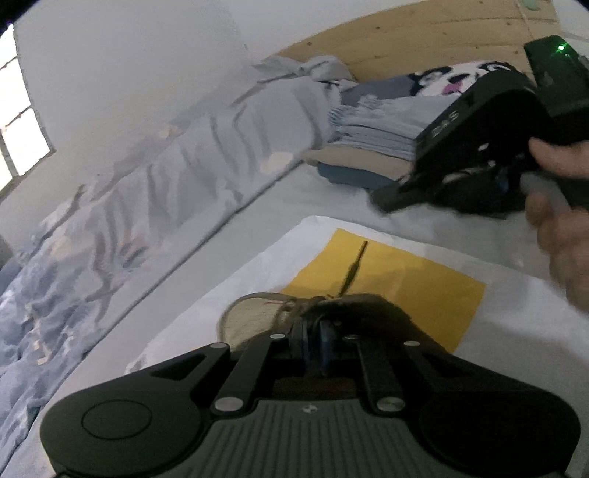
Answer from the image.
**Question:** Between the spot at pixel (249, 395) and the spot at pixel (152, 195), which is nearer the lens?
**Answer:** the spot at pixel (249, 395)

**Question:** Camera distance of the spot at pixel (244, 172), in mm?
**Answer:** 739 mm

**Question:** Of the spot at pixel (99, 161) and the spot at pixel (451, 288), which lies nearer to the camera?
**Answer:** the spot at pixel (451, 288)

**Question:** camera to the spot at pixel (445, 288) distance pls
(Unit: mm)
**Answer:** 214 mm

**Question:** Could you check if the spot at pixel (221, 112) is closer to the camera than 2000 mm? Write 1 for yes and 0 for no.
**Answer:** 1

